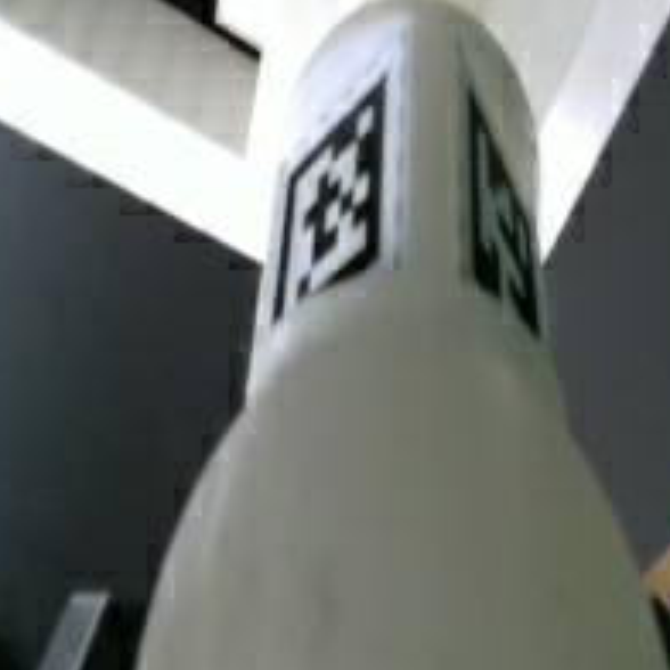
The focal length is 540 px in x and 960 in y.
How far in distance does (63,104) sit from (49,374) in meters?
0.125

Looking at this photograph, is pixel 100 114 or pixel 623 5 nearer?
pixel 623 5

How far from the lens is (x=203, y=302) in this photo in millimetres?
229

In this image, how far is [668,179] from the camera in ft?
0.621

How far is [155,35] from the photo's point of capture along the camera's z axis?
0.538ft

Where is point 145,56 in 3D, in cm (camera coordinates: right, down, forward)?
(-5.5, -4.5, 15.9)

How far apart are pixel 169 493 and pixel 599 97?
0.763 ft

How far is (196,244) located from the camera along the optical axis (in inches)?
8.48

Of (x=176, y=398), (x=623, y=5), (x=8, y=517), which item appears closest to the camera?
(x=623, y=5)

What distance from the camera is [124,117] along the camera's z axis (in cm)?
15.4

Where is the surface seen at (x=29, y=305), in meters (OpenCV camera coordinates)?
(-0.132, -0.007, 0.236)

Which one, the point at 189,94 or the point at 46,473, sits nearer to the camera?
the point at 189,94

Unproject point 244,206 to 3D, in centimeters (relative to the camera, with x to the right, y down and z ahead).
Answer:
(-2.8, -2.2, 16.5)

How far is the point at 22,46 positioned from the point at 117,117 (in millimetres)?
25

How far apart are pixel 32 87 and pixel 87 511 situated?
186mm

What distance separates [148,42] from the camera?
0.162 metres

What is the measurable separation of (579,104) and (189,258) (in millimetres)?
146

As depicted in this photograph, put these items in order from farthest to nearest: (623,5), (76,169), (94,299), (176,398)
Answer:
(176,398) > (94,299) > (76,169) > (623,5)

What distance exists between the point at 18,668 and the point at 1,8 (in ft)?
1.133

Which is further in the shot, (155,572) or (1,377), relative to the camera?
(155,572)

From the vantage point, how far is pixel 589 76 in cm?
14.1

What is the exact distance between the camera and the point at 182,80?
16.1cm

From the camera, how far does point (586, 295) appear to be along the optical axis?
0.701ft
